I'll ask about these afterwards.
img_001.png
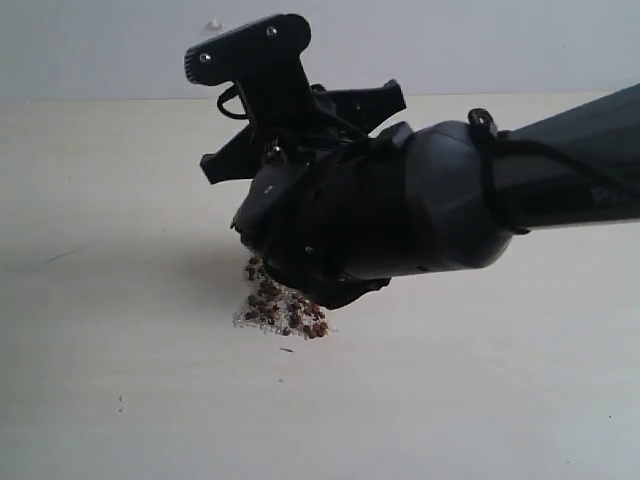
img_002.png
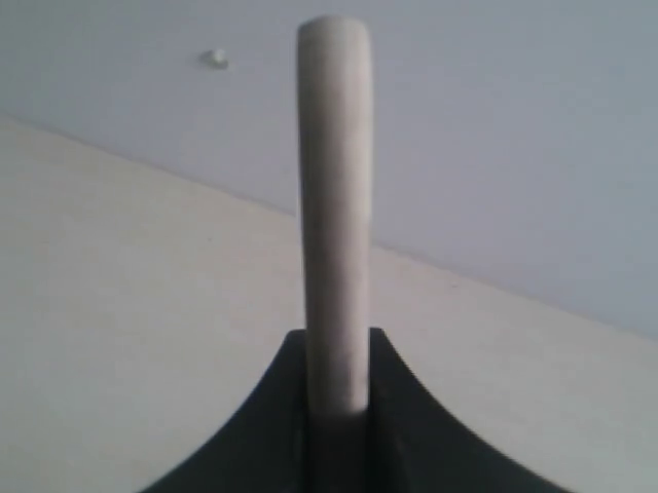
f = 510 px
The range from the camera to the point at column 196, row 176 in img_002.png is 50 centimeters.
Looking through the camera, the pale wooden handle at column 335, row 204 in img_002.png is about 7 centimeters away.
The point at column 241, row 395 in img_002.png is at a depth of 34 centimeters.
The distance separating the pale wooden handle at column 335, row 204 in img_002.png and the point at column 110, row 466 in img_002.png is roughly 28 centimeters.
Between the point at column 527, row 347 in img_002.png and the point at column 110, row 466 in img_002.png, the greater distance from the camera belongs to the point at column 527, row 347 in img_002.png.
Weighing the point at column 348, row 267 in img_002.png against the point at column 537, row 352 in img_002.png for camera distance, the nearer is the point at column 348, row 267 in img_002.png.
